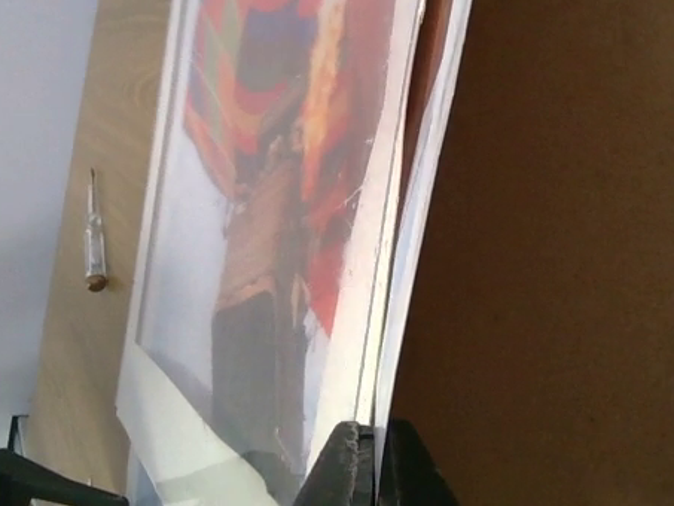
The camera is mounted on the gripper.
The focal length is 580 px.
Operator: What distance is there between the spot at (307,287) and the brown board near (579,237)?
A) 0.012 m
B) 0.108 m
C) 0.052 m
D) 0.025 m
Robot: B
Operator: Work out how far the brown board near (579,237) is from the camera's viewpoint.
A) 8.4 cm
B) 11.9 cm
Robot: B
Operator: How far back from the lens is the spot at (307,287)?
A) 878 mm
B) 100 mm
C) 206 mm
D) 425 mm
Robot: C
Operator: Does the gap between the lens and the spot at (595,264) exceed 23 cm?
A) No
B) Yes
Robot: A
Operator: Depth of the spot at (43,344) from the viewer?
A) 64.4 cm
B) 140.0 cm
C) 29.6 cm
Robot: A
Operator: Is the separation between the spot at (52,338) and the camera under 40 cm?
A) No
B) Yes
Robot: A
